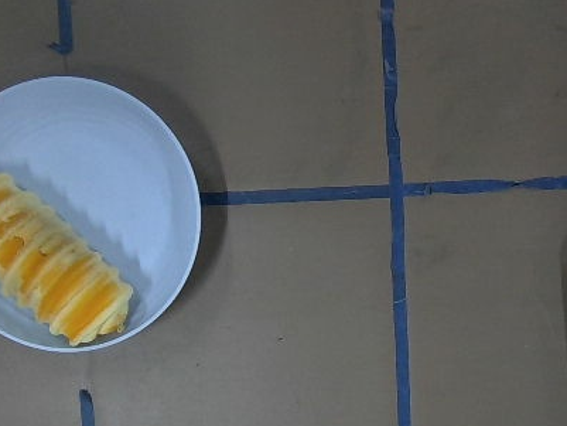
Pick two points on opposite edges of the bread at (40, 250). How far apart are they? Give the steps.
Physical span ≈ 6.5 cm
Endpoints: (5, 294), (63, 223)
Apparent span = √((63 - 5)² + (294 - 223)²) = 92 px
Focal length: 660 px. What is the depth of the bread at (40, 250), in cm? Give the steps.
Depth = focal length × physical span / apparent span = 660 × 6.5 / 92 = 46.6 cm
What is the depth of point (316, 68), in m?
0.496
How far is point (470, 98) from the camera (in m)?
0.497
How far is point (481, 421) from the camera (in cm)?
51.2
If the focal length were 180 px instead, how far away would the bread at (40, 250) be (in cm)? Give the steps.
Depth = focal length × physical span / apparent span = 180 × 6.5 / 92 = 12.7 cm
